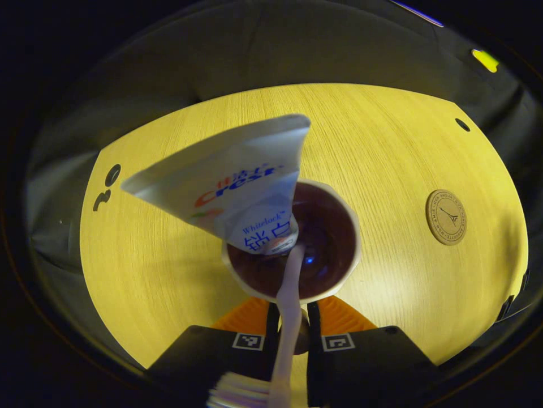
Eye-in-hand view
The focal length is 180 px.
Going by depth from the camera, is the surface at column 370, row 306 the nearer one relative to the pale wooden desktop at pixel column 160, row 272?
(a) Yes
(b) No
a
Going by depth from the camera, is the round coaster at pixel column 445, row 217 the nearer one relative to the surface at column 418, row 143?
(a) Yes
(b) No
a
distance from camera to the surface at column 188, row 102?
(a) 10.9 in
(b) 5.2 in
a
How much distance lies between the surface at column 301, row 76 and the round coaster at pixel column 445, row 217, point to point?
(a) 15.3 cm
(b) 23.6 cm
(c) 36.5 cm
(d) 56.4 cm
c
